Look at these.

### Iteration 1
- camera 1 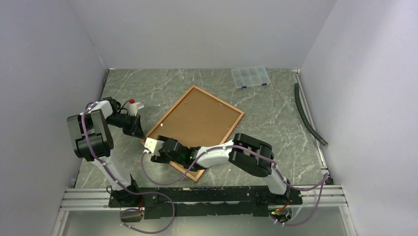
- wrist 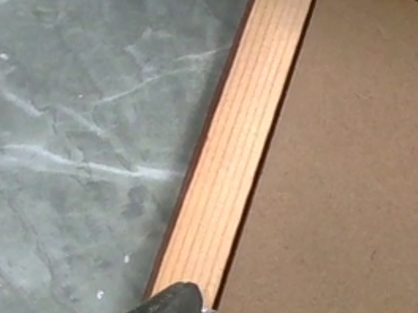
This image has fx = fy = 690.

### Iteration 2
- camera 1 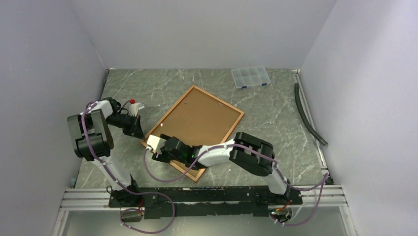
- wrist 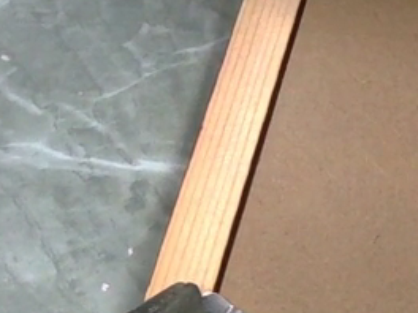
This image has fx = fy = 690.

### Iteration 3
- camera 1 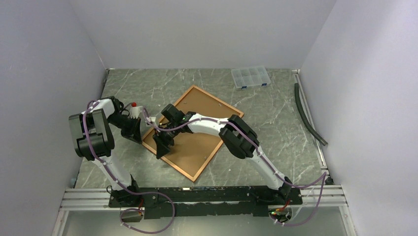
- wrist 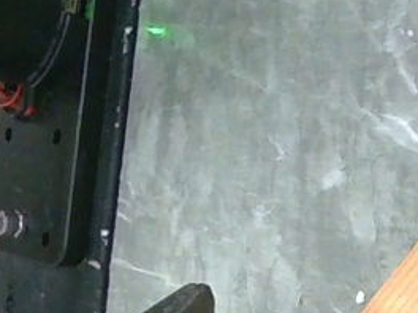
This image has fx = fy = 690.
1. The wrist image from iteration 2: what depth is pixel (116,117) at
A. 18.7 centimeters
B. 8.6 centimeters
A.
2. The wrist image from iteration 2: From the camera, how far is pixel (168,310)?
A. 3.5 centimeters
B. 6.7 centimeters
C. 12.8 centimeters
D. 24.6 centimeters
C.
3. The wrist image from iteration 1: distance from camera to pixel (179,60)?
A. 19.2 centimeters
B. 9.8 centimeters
A.
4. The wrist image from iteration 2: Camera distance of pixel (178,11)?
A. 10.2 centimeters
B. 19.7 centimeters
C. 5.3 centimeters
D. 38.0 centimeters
B.
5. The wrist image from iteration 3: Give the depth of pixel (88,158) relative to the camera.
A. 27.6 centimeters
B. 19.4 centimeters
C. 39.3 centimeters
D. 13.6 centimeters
A.
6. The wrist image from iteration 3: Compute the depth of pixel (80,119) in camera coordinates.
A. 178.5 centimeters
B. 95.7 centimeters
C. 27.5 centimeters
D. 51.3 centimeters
C.
